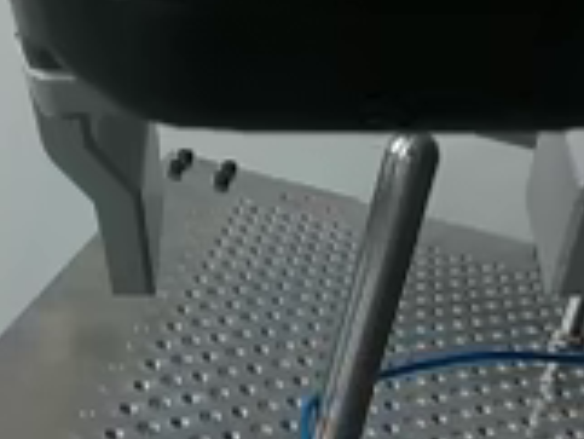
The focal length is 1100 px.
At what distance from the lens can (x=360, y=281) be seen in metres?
0.243

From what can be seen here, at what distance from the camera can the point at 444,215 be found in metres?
1.201

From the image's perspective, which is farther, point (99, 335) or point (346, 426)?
point (99, 335)

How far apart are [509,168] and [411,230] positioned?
963 millimetres

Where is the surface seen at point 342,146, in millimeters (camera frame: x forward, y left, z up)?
(1199, -55, 79)

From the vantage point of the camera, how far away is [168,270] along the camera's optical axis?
1.800 ft

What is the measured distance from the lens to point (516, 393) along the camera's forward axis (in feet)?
1.667

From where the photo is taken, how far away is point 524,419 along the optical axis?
1.602ft

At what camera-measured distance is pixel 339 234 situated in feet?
2.178

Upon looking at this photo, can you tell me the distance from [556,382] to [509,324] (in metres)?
0.063

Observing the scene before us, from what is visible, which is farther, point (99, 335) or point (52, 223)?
point (52, 223)

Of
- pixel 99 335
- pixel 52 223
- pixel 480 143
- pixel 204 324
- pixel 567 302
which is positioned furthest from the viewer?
pixel 52 223

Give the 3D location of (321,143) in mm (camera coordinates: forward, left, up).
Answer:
(1202, -32, 83)

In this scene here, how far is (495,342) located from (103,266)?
199 millimetres

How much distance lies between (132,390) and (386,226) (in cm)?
21.6

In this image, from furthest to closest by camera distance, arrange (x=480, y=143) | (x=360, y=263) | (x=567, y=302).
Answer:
(x=480, y=143) → (x=567, y=302) → (x=360, y=263)

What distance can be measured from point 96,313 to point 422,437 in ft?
0.493

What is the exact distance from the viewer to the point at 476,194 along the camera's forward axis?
1188 millimetres

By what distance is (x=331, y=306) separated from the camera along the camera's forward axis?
55.3 centimetres

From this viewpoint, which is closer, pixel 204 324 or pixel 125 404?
pixel 125 404

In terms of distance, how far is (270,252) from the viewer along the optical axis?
606 mm

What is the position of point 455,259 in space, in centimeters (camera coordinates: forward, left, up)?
(66.6, -9.8, -2.4)

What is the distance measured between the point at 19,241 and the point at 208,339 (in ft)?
2.773
